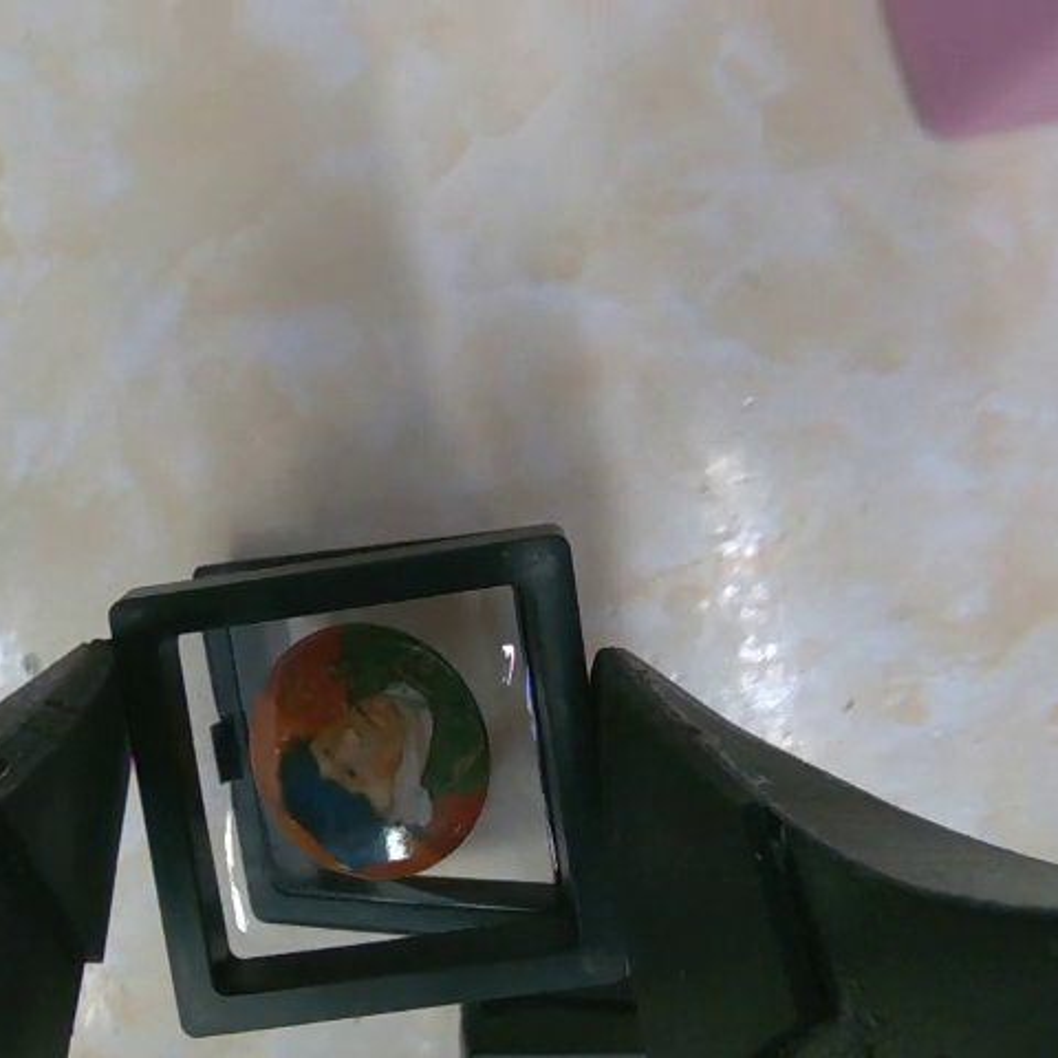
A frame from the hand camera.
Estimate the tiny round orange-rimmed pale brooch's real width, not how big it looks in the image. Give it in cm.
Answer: 3.6 centimeters.
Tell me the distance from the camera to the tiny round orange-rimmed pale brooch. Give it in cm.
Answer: 14.4 centimeters.
